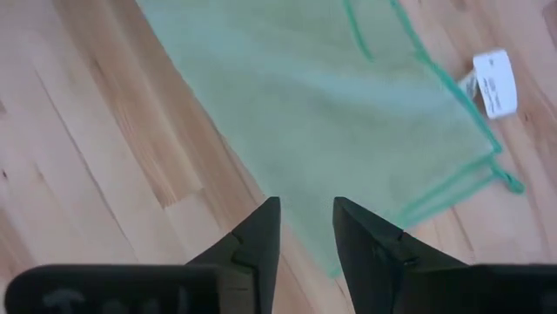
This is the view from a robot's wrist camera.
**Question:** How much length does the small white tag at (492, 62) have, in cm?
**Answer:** 5.3

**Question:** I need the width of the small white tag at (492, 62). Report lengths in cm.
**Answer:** 2.7

